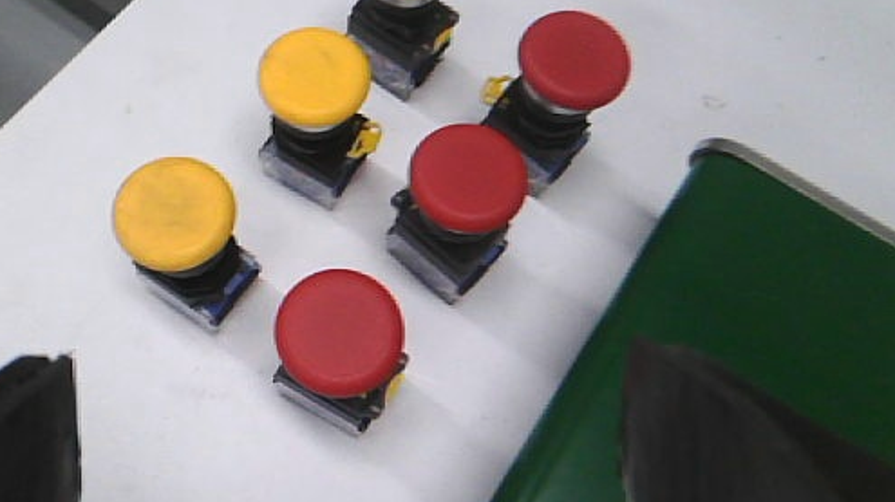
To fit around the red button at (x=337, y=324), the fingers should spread 4 cm.
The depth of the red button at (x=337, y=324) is 26 cm.
